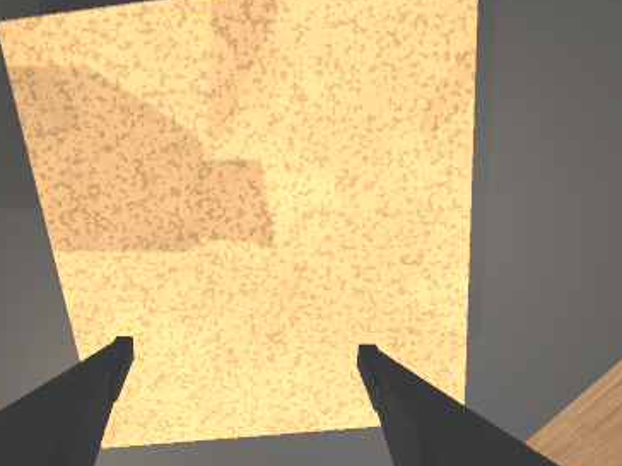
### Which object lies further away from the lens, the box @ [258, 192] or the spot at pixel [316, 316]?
the spot at pixel [316, 316]

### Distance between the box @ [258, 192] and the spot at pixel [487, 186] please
about 13.2 cm

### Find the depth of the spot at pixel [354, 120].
about 17.9 cm

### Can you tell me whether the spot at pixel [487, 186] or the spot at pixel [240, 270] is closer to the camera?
the spot at pixel [240, 270]

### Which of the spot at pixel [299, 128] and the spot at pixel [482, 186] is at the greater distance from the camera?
the spot at pixel [482, 186]

